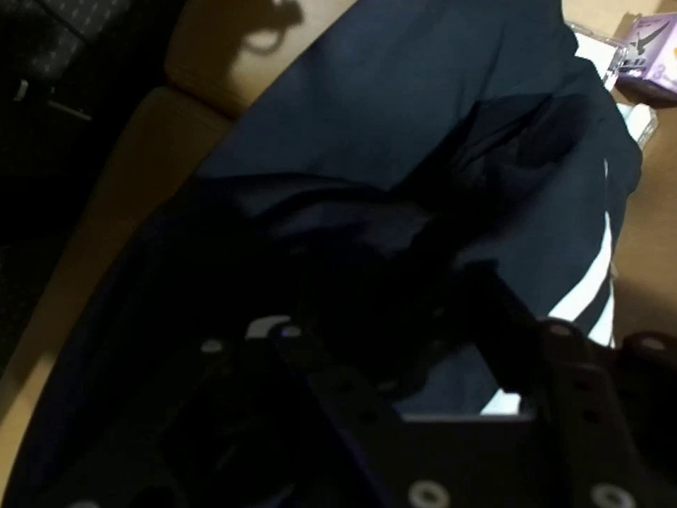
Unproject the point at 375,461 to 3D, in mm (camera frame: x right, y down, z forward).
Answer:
(5, 30, 75)

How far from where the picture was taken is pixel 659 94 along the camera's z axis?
1.697 ft

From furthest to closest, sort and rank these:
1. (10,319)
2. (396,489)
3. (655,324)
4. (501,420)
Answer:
(10,319) → (655,324) → (501,420) → (396,489)

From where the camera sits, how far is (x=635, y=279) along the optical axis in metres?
0.501

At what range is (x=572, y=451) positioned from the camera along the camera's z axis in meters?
0.080

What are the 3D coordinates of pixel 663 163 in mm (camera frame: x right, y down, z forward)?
(313, -88, 521)

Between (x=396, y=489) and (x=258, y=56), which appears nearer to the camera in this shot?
(x=396, y=489)

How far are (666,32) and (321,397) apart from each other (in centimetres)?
54.0

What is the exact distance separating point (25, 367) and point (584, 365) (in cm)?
59.0

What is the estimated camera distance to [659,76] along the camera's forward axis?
0.492m

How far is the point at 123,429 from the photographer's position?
0.089 m

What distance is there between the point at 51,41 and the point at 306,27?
0.643 m

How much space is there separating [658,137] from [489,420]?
1.788ft

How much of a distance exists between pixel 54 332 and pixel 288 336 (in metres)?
0.505

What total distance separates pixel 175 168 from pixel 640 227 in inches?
18.20

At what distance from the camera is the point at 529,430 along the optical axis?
0.097 metres

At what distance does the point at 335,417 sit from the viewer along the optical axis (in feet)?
0.288

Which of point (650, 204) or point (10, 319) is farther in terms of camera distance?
point (10, 319)

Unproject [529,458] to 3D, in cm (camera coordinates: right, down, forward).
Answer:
(3.2, 3.4, 8.9)

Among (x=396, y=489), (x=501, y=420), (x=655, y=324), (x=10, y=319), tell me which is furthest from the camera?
(x=10, y=319)

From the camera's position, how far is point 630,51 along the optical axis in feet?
1.702

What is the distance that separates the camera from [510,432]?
0.096 m

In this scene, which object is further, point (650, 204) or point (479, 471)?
point (650, 204)
